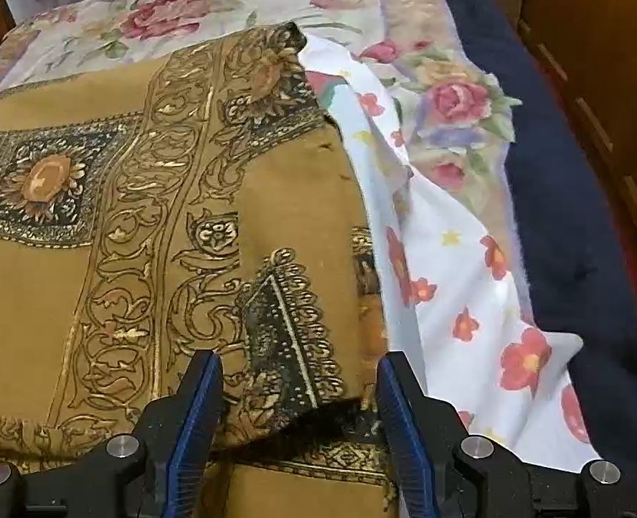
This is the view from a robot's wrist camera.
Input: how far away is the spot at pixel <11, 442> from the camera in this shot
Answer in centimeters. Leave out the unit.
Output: 11.3
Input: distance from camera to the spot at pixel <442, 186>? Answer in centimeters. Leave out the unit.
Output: 54.6
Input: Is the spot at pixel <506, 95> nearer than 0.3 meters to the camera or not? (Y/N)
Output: N
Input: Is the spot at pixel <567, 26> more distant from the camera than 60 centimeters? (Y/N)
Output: Y
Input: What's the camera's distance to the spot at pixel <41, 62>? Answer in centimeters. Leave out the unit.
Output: 89.6
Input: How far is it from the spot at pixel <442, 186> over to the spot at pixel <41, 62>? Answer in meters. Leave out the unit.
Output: 1.020
